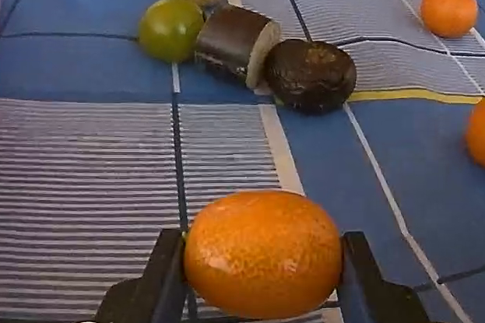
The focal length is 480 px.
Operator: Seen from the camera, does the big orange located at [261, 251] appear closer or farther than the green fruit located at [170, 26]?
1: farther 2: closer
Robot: 2: closer
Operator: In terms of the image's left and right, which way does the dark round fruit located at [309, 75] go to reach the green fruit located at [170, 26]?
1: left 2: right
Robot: 1: left
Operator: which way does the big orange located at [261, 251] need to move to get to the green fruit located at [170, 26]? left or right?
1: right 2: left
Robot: 2: left
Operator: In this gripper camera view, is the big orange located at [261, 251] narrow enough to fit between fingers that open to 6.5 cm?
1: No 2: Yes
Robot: 2: Yes
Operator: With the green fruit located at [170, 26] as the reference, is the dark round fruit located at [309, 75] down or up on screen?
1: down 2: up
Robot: 1: down
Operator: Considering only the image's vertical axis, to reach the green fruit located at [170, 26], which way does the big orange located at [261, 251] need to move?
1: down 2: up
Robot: 2: up
